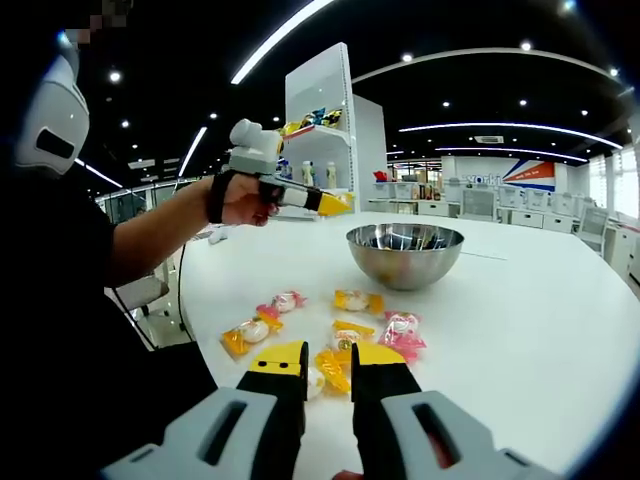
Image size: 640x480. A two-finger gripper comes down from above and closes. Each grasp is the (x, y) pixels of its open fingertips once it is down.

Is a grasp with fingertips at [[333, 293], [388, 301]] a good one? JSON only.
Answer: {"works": false, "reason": "slips"}

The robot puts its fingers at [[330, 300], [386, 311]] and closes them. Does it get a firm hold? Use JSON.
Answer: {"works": true}

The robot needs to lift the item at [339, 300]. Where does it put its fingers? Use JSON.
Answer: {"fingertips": [[331, 297], [384, 312]]}

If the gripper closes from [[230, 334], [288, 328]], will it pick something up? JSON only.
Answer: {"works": false, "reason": "finger_hits_object"}

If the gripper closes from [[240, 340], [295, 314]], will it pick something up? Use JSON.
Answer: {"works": false, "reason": "finger_hits_object"}

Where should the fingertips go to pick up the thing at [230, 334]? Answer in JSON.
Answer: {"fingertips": [[244, 319], [298, 334]]}

